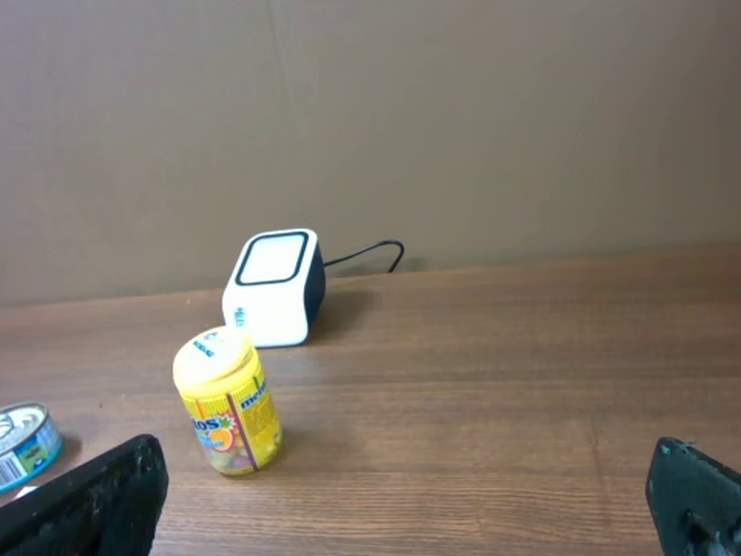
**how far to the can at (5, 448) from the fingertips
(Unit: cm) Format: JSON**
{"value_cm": 42.6}

